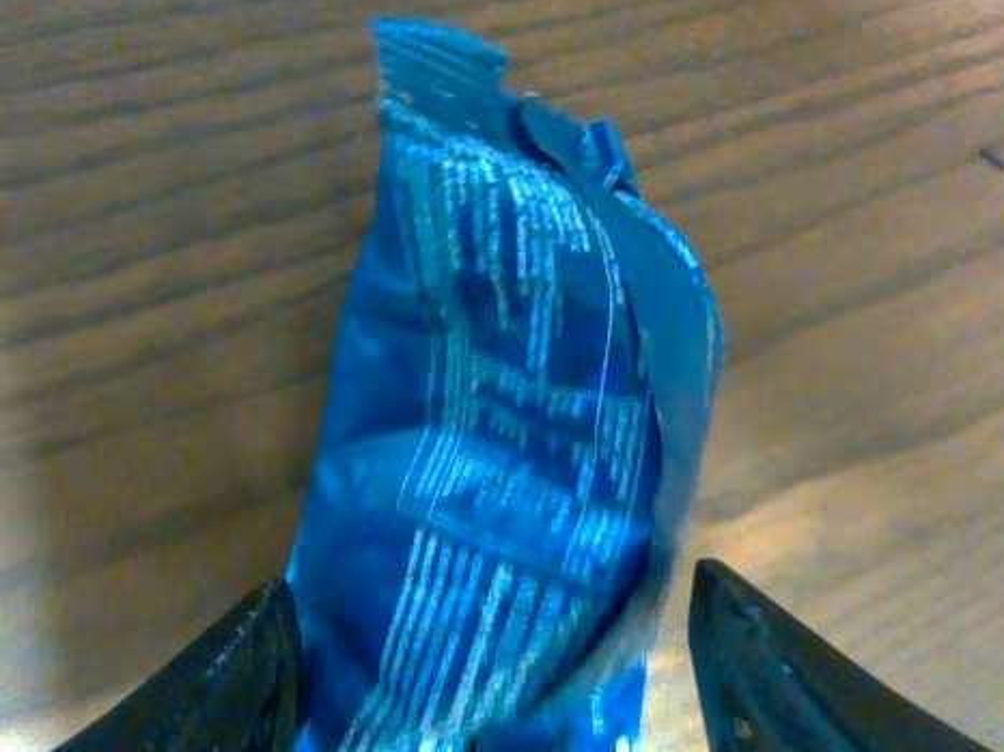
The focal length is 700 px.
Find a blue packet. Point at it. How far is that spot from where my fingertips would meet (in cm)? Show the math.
Where the fingertips would meet: at (474, 635), depth ≈ 9.5 cm
Blue packet: at (528, 350), depth ≈ 8.4 cm
Ahead = object depth - fingertip depth = 8.4 - 9.5 = -1.1 cm
Right of the fingertips ≈ 0.7 cm
Down from the fingertips ≈ -3.8 cm
Distance = √(ahead² + right² + down²) = √((-1.1)² + 0.7² + (-3.8)²) = 4.0 cm
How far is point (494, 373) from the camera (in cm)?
8.6
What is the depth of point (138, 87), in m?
0.102
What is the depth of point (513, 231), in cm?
8.4
